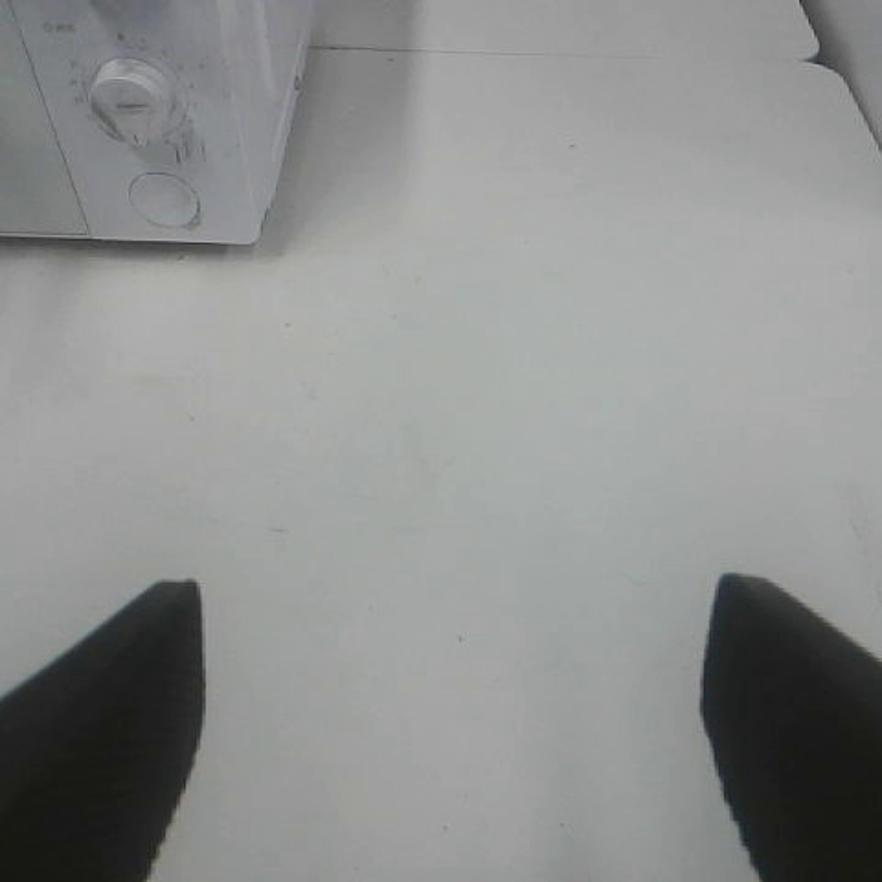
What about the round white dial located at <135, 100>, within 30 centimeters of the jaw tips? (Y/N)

N.

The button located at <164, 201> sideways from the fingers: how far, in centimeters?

Estimate: 14.7 centimeters to the left.

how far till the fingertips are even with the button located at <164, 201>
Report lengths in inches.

Still 15.8 inches.

